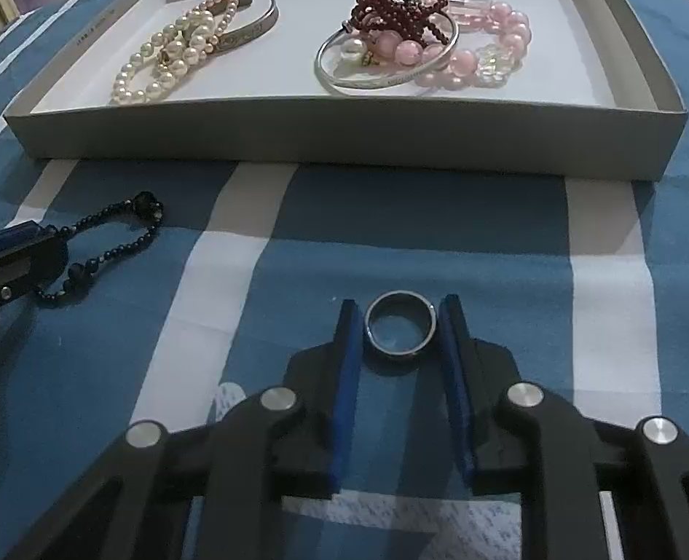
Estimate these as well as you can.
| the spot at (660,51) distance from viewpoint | 17.8 cm. |
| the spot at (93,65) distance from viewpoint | 24.4 cm. |
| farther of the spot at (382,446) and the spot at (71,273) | The spot at (71,273). |
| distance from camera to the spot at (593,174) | 14.0 cm. |
